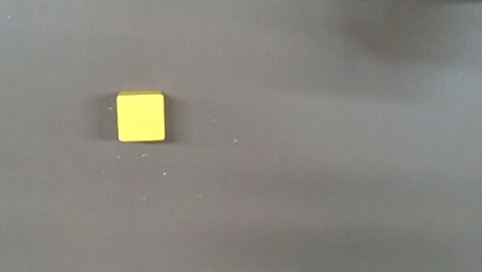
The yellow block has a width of 4.9cm.
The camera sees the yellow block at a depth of 52.9cm.
